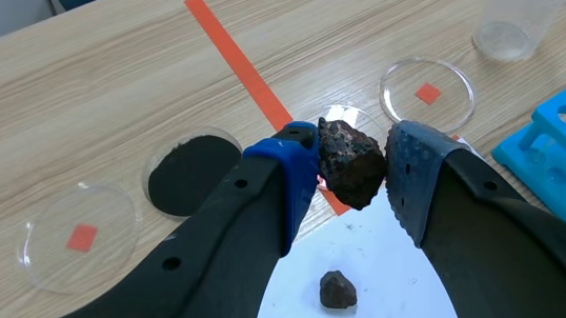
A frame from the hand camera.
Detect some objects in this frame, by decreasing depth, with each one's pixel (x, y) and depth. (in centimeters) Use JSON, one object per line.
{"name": "clear petri dish", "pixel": [437, 94], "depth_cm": 40.5}
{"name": "black powder", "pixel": [183, 179], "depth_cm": 35.8}
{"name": "clear petri dish", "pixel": [82, 239], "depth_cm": 33.2}

